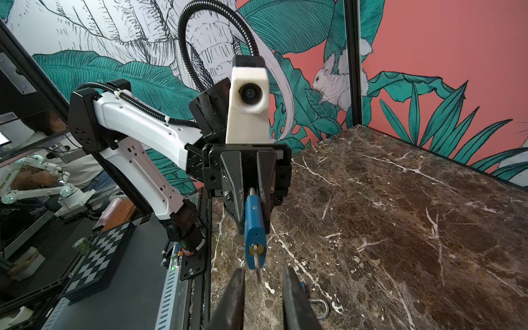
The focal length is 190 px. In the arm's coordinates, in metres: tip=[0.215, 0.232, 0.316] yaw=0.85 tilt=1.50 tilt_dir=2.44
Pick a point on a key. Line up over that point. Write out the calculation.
Key: pixel (257, 265)
Spot straight below the gripper: below the picture
Gap right in the picture: about -0.008 m
Gap up in the picture: about 0.023 m
Picture right, in the arm's axes = (cos(yaw), sin(yaw)) = (cos(0.85), sin(0.85)) = (0.660, 0.751)
Picture up, in the arm's axes = (-sin(yaw), cos(yaw)) = (-0.751, 0.660)
Move = gap right * picture right + gap up * picture up = -0.008 * (0.660, 0.751) + 0.023 * (-0.751, 0.660) = (-0.023, 0.009) m
New position = tip + move = (0.215, 0.232) + (-0.023, 0.009) = (0.192, 0.241) m
Length of the move = sqrt((-0.023)^2 + 0.009^2) = 0.025 m
Lined up to begin with (within 0.02 m)? 0.025 >= 0.02, so no
